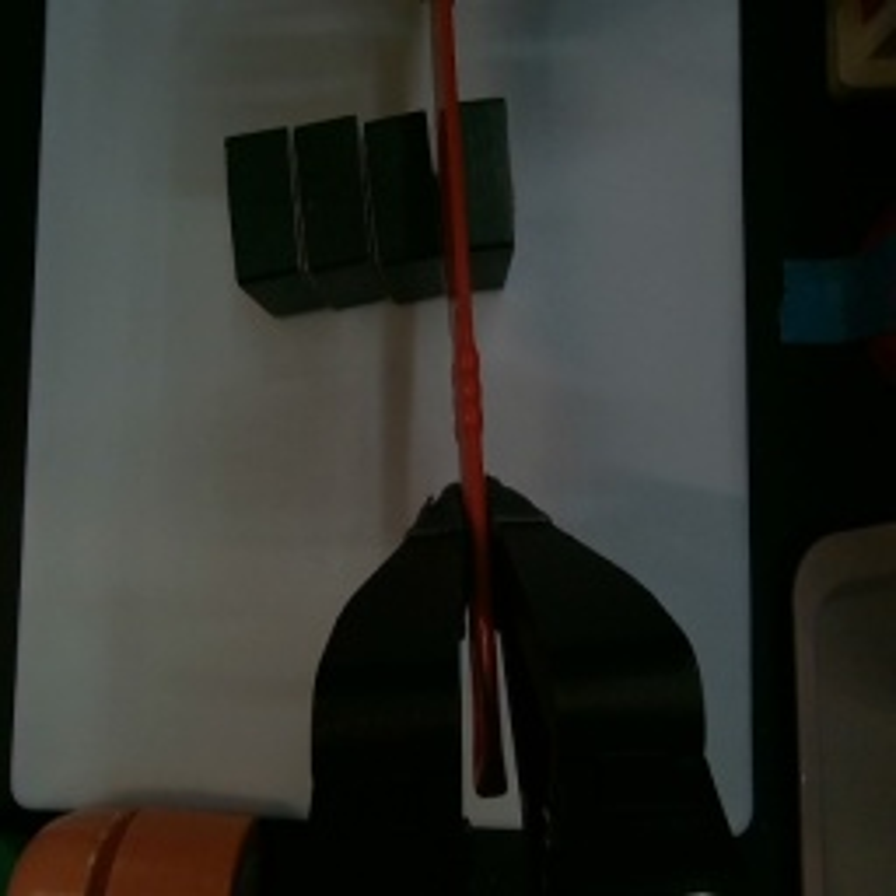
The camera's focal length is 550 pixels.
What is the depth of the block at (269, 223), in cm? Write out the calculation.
True span: about 1.9 cm
Edges: (234, 230), (296, 218)
Span in the image = sqrt((296 - 234)^2 + (230 - 218)^2) = 63 px
Depth = focal length * true span / span in the image = 550 * 1.9 / 63 = 16.6 cm
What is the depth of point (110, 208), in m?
0.213
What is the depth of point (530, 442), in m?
0.205
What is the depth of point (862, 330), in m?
0.201
